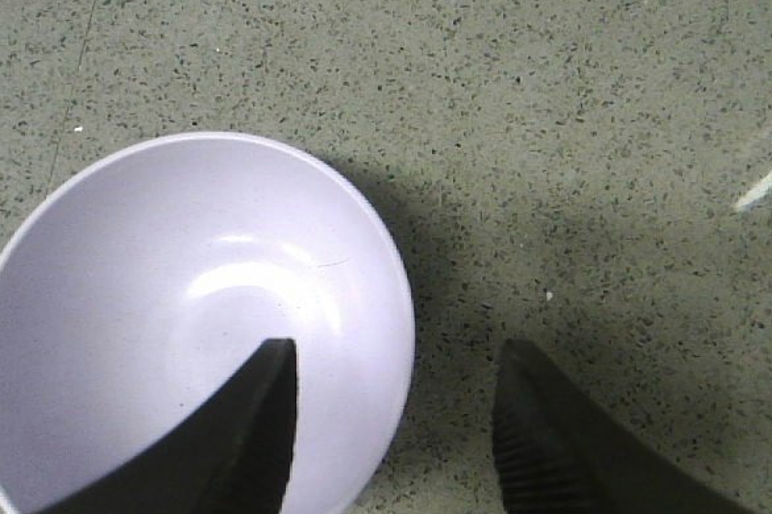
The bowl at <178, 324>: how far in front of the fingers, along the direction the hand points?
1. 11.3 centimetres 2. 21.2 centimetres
1

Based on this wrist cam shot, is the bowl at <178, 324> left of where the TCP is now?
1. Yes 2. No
1

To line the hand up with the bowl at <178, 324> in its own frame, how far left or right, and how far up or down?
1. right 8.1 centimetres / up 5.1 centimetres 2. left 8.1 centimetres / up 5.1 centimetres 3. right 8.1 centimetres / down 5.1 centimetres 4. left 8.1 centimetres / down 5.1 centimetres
4

